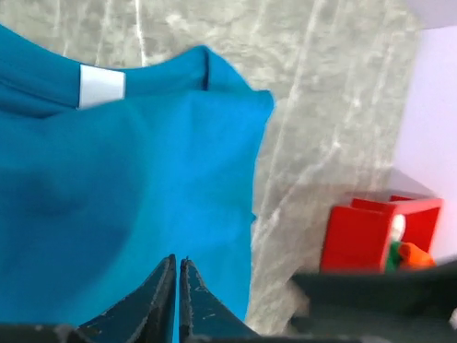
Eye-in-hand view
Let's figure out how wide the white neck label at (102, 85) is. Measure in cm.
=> roughly 2.5 cm
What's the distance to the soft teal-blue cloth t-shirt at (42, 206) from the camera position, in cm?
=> roughly 17.3 cm
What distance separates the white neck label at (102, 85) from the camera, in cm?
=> roughly 19.2 cm
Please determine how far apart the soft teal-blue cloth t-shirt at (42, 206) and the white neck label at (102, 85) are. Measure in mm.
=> roughly 73 mm
